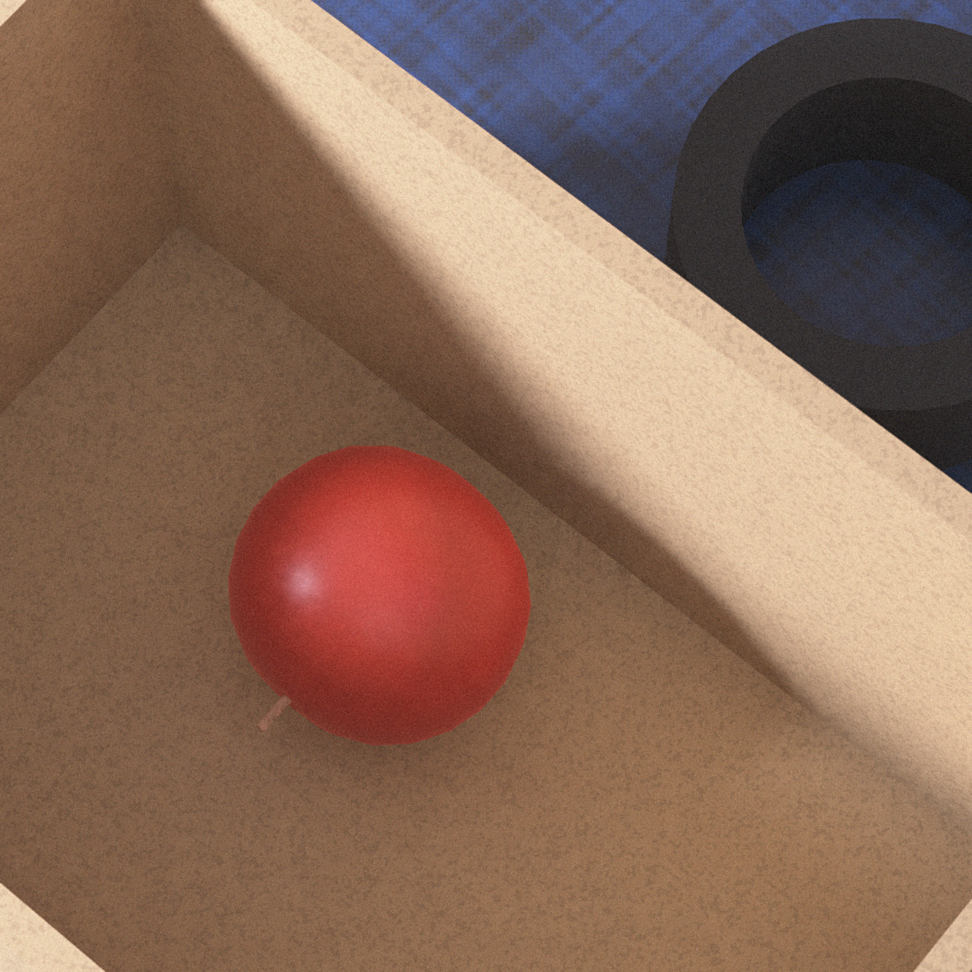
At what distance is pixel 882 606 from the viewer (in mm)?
781

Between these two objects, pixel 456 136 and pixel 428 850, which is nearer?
pixel 456 136

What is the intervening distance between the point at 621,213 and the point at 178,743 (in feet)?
0.620

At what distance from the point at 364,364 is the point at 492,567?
0.105 m

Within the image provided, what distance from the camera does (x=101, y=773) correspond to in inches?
34.26

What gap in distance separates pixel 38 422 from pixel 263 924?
149 millimetres

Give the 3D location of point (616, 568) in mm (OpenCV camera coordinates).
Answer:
(34, 21, 890)

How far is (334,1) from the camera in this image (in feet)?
3.127

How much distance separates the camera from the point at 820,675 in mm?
848

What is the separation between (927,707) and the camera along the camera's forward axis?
813mm

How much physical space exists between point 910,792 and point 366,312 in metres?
0.184

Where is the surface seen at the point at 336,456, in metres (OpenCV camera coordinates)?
(-0.036, -0.007, 0.836)

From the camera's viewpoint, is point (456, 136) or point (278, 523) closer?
point (456, 136)

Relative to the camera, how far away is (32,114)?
2.629 feet

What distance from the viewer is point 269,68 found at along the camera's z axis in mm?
786

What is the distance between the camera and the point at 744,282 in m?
0.870

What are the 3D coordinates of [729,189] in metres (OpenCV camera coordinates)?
(0.062, -0.076, 0.879)

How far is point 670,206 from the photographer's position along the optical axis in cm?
93.1

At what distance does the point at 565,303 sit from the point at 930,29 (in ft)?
0.580

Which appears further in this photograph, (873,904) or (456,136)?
(873,904)

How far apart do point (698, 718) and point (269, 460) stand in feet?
0.431
